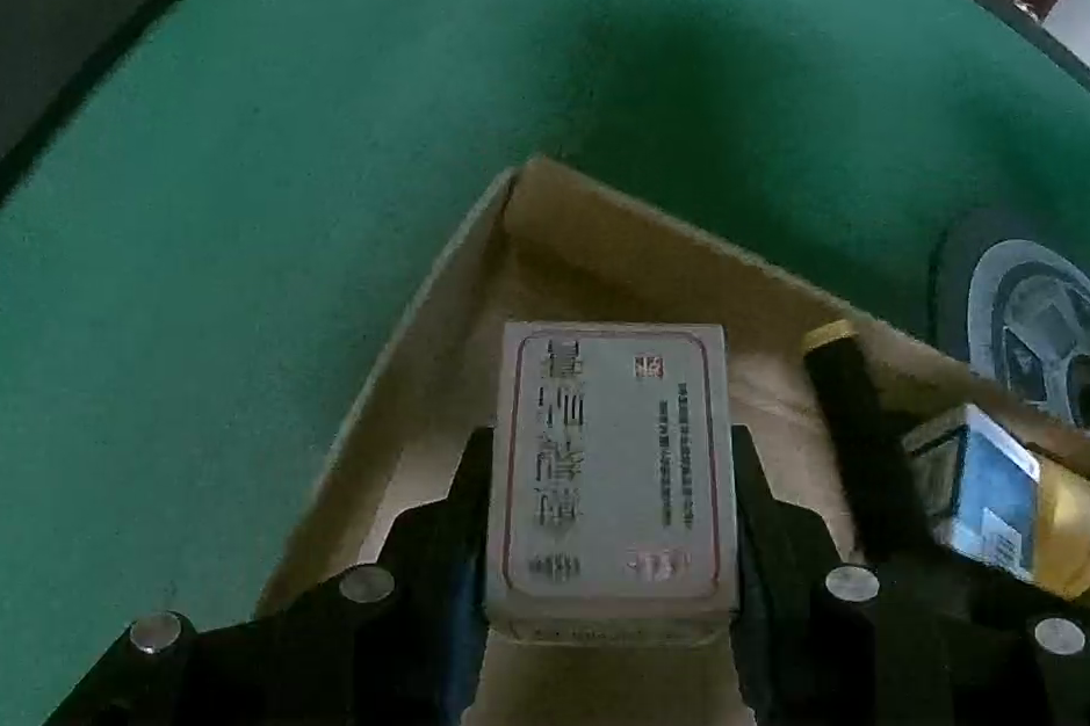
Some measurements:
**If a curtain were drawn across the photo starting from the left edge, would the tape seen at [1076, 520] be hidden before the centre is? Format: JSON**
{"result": "no"}

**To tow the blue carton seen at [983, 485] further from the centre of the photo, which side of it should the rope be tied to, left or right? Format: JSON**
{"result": "right"}

